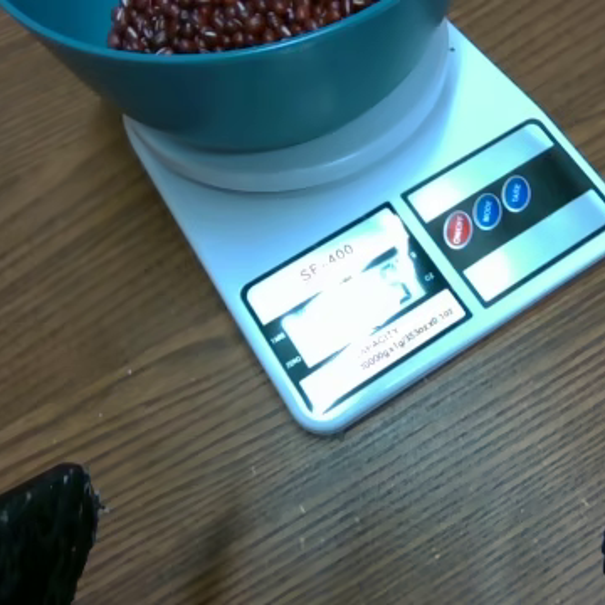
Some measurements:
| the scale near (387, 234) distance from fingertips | 13cm |
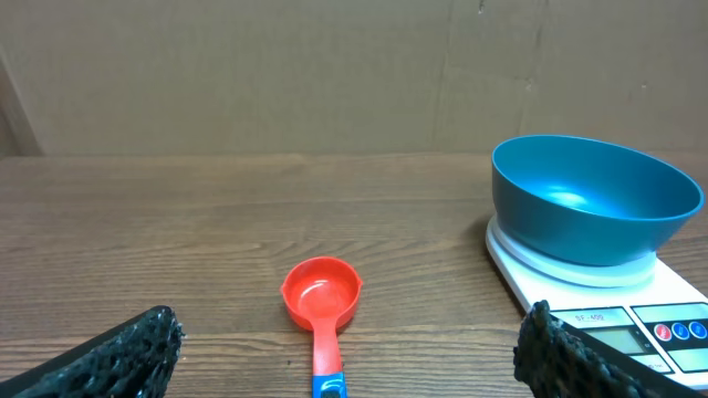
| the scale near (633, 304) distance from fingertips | 31cm |
